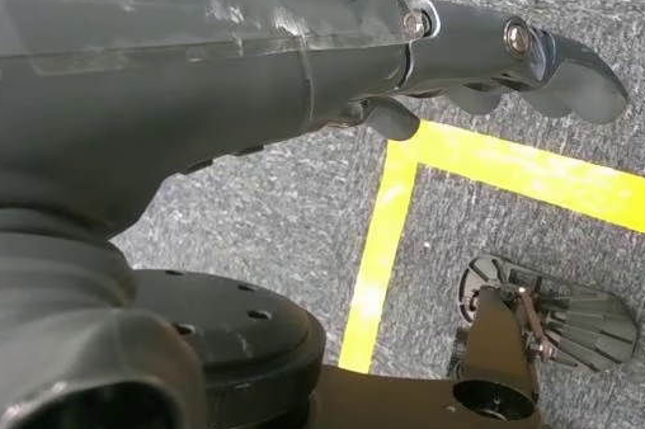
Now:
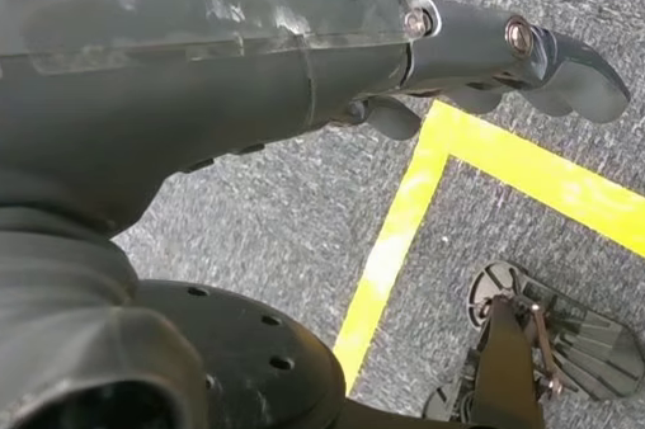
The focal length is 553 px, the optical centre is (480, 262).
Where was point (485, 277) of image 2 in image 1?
[470, 272]
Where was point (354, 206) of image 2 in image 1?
[335, 230]
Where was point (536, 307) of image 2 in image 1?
[522, 290]
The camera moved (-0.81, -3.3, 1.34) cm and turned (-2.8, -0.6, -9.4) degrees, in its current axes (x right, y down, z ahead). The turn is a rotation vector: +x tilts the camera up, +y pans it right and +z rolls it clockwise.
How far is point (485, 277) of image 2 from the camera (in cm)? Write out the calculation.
In image 1: (470, 272)
Lens distortion: small
Without the rotation = (470, 272) rotated by (2.8, 0.6, 9.4) degrees = (476, 244)
Shift in y = 244 - 277 = -33 px
Pixels from centre = 244 - 262 = -18 px
Depth = (focal length * move down - pixels from centre * move ahead) / shift = (553 * (-3.3) - (-18) * 1.34) / (-33) = (-1824.9 - (-24.12)) / (-33) = -1800.78 / (-33) = 54.6 cm
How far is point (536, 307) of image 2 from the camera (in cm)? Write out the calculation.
In image 1: (522, 290)
Lens distortion: small
Without the rotation = (522, 290) rotated by (2.8, 0.6, 9.4) degrees = (525, 270)
Shift in y = 270 - 307 = -37 px
Pixels from centre = 270 - 262 = 8 px
Depth = (focal length * move down - pixels from centre * move ahead) / shift = (553 * (-3.3) - 8 * 1.34) / (-37) = (-1824.9 - 10.72) / (-37) = -1835.62 / (-37) = 49.6 cm
